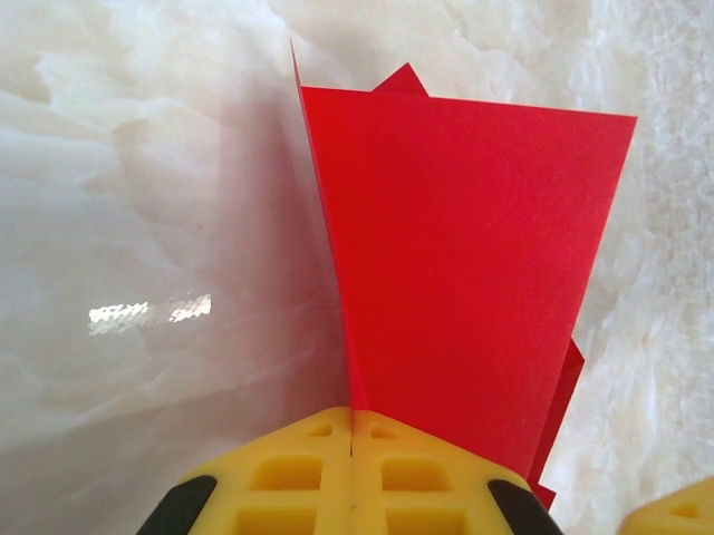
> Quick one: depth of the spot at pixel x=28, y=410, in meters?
0.081 meters
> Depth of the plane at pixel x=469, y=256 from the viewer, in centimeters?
13.3 centimeters
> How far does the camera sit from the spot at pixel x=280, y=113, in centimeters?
11.6 centimeters
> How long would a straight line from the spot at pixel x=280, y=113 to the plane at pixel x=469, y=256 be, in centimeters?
6.8 centimeters
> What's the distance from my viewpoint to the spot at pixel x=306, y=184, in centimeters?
12.0 centimeters
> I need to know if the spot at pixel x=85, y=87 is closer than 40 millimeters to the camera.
No
